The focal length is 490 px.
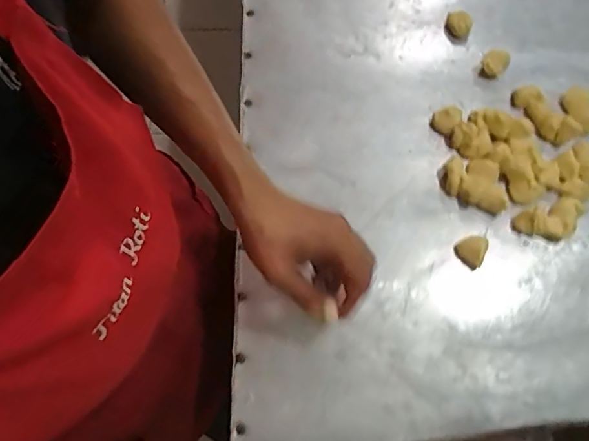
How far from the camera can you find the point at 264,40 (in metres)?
0.679

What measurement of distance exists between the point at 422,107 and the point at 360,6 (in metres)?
0.177

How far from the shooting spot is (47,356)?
0.946 ft

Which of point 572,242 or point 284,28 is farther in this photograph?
point 284,28

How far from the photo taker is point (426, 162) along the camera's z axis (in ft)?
2.005

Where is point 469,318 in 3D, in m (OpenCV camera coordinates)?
(0.197, 0.111, 0.554)

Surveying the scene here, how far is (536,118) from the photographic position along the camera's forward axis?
2.016ft

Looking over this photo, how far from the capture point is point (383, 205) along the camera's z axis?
600 millimetres

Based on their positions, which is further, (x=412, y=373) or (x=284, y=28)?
(x=284, y=28)

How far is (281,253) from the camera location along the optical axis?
0.430m

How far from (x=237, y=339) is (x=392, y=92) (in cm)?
37.1

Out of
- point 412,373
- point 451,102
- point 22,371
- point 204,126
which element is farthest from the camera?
point 451,102

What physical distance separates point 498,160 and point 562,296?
0.175 m

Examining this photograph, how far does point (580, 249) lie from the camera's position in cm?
56.9

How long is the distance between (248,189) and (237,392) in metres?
0.244

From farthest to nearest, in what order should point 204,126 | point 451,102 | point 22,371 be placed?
1. point 451,102
2. point 204,126
3. point 22,371

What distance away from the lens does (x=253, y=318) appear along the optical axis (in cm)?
58.3

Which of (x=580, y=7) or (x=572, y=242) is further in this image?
(x=580, y=7)

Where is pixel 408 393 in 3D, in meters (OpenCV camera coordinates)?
(0.122, 0.185, 0.524)

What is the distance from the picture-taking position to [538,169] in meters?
0.582

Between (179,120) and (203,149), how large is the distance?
3.4 cm

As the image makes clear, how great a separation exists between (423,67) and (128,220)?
476mm

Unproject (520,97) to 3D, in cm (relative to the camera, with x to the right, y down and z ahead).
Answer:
(28.8, -15.7, 62.5)
